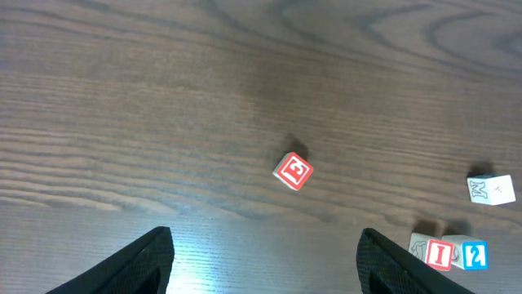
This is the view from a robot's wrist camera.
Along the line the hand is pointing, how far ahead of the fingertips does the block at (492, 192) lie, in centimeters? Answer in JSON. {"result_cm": 17.6}
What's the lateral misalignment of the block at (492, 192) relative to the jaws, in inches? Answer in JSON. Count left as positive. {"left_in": -10.3}
